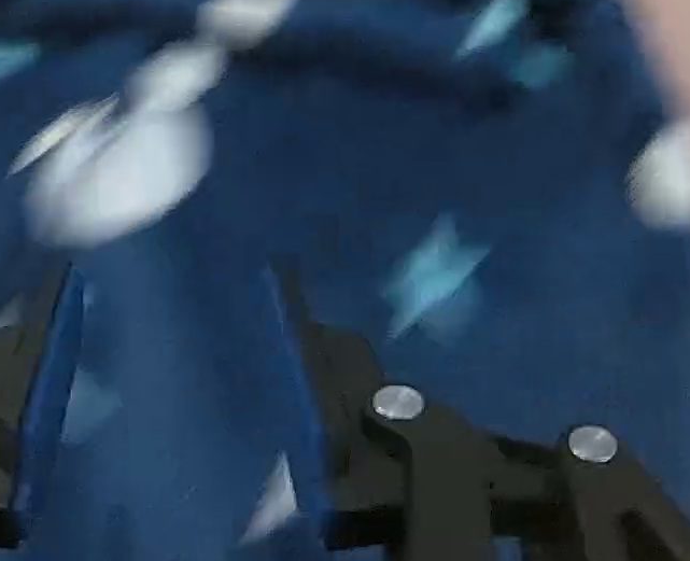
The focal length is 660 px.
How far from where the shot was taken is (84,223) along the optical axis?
184mm

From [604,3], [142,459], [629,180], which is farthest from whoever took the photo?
[604,3]

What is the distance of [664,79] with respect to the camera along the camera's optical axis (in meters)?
0.208

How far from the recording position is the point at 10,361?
0.273 ft

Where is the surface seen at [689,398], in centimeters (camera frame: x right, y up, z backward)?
(9.0, -3.5, -15.3)

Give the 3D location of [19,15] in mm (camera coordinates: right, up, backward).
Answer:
(-131, 106, -229)

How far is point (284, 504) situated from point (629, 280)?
102 mm

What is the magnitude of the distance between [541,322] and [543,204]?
34 millimetres

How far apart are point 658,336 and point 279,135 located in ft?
0.420

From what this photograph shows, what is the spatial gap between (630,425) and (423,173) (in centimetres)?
9.3

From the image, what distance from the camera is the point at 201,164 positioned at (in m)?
0.197

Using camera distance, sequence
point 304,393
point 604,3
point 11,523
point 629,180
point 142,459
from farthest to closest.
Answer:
point 604,3 → point 629,180 → point 142,459 → point 304,393 → point 11,523

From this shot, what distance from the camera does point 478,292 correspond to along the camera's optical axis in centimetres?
17.5

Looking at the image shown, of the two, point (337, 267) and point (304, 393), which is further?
point (337, 267)

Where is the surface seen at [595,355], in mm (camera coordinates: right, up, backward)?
(65, -22, -162)

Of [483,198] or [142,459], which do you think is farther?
[483,198]

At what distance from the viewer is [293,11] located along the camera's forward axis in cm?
21.5

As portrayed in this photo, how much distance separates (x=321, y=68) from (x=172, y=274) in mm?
87

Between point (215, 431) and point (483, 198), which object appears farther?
point (483, 198)

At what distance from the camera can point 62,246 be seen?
180mm

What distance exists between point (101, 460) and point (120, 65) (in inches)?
5.53

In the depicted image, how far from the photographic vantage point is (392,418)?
0.083 m

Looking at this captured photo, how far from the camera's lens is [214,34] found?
0.715ft
